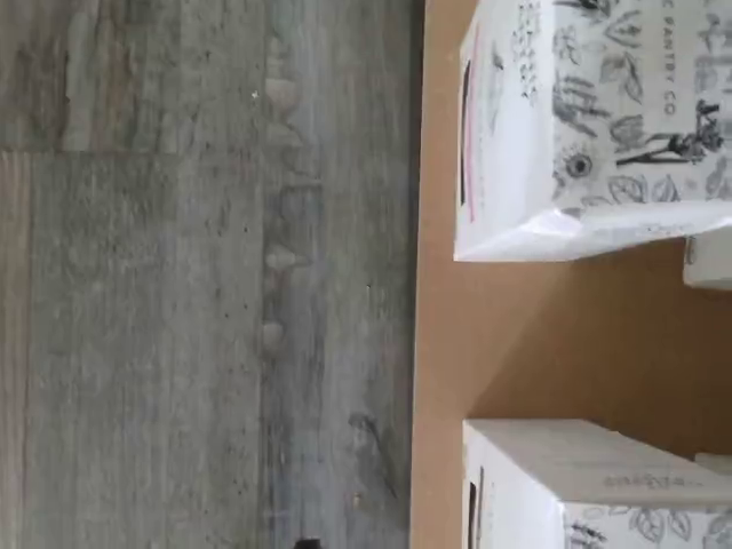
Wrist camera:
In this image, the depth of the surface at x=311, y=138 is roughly 44.7 cm.
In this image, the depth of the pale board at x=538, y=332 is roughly 37.6 cm.
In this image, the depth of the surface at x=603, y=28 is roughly 19.7 cm.
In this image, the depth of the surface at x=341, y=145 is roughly 44.8 cm.
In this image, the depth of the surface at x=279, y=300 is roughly 44.1 cm.
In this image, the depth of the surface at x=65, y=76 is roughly 43.9 cm.
